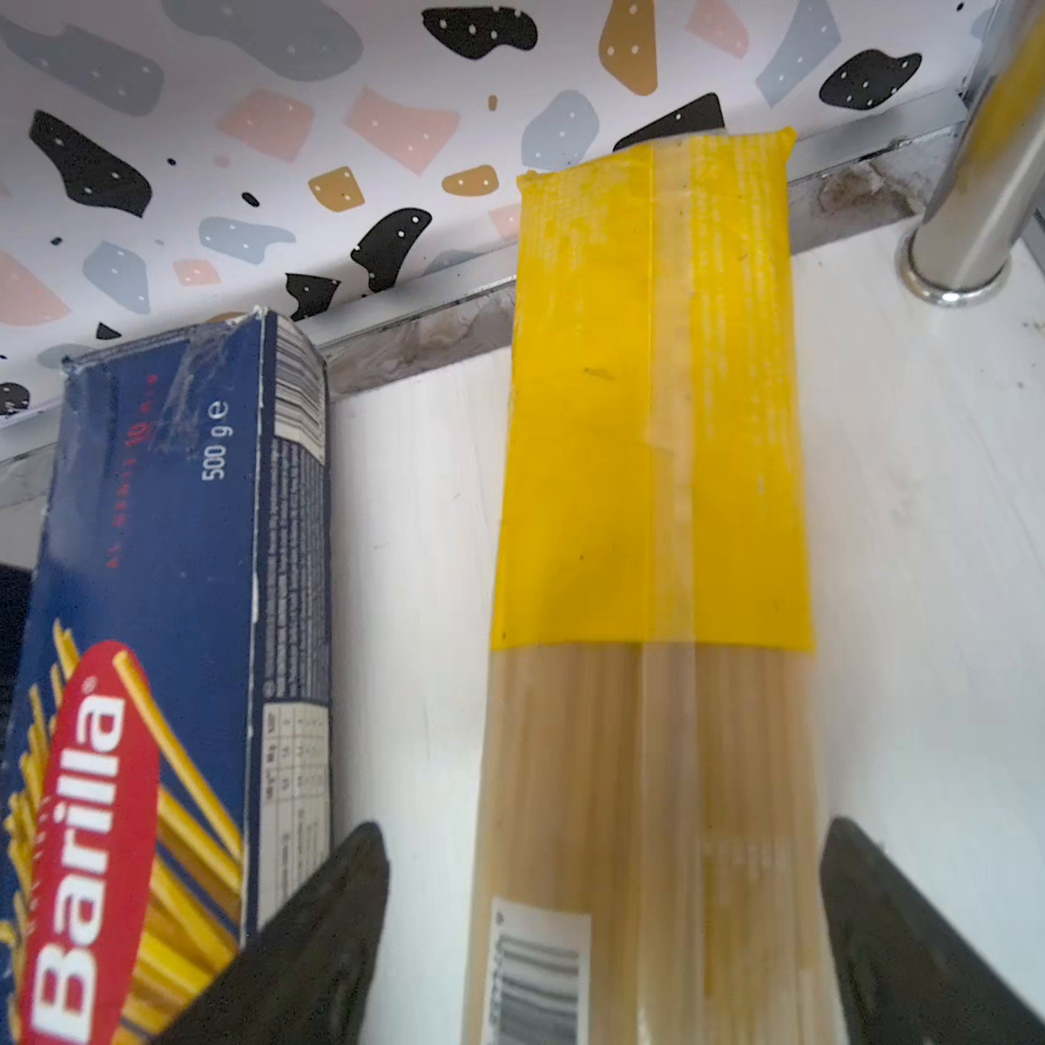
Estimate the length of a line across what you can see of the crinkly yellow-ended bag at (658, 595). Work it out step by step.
Real span ≈ 7.3 cm
Opposite edges: (495, 604), (808, 587)
Span in the image = √((808 − 495)² + (604 − 587)²) = 313 px
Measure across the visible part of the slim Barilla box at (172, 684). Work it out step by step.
Real span ≈ 7.6 cm
Opposite edges: (20, 663), (328, 707)
Span in the image = √((328 − 20)² + (707 − 663)²) = 311 px
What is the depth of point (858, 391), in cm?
16.5
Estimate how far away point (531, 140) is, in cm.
26.2
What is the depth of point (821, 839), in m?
0.118
